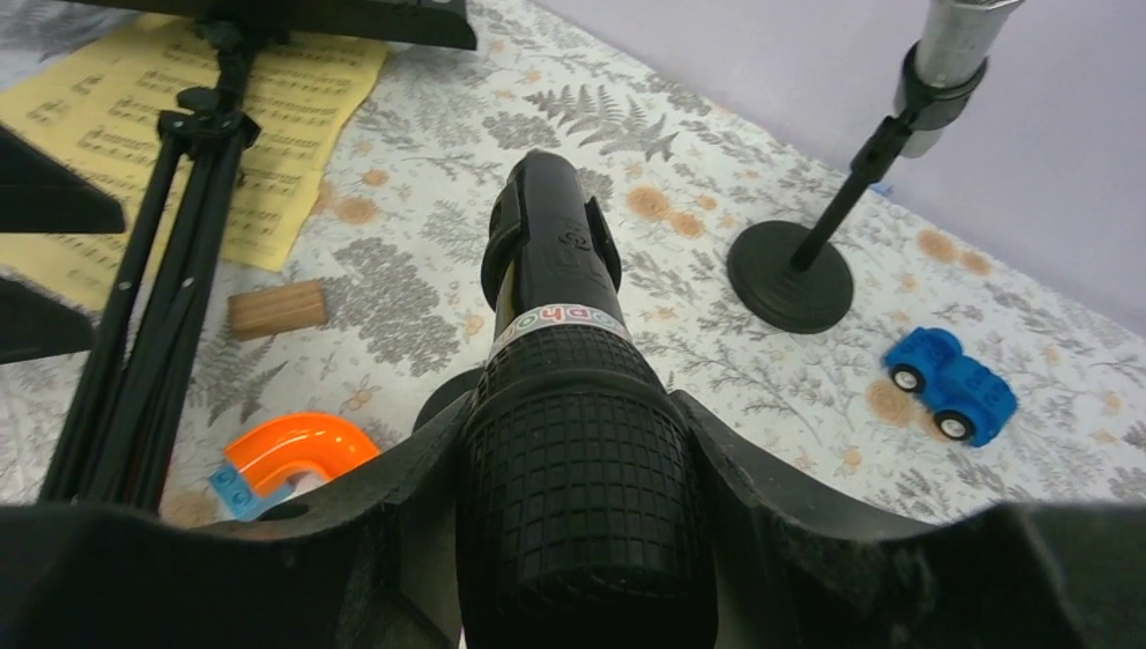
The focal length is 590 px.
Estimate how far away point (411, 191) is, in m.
0.492
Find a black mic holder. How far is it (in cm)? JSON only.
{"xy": [789, 273], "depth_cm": 49.3}
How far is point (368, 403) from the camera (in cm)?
39.2
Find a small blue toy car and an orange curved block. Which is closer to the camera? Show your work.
Small blue toy car: at (968, 398), depth ≈ 43.8 cm
Orange curved block: at (304, 442), depth ≈ 33.5 cm
Depths: 33.5 < 43.8
Answer: orange curved block
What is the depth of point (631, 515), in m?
0.089
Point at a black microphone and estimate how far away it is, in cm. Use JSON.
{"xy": [583, 534], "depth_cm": 8.5}
